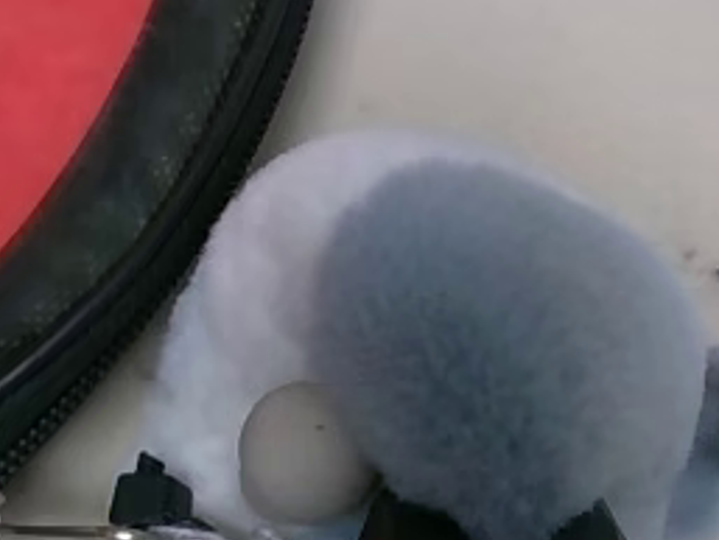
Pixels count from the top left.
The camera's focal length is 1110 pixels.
Taking 3.6 inches as the threshold, is the point at (583, 163) beyond it from the camera? Answer: Yes
If I'm looking through this camera, how far away is the point at (407, 110)? Answer: 7.5 inches
How far is the point at (163, 191) from me, looking through this camera? Answer: 6.9 inches
Report the depth value at the point at (79, 289). Answer: 6.7 inches
Now find how far the point at (482, 130) is from the point at (407, 110). Answer: 0.5 inches
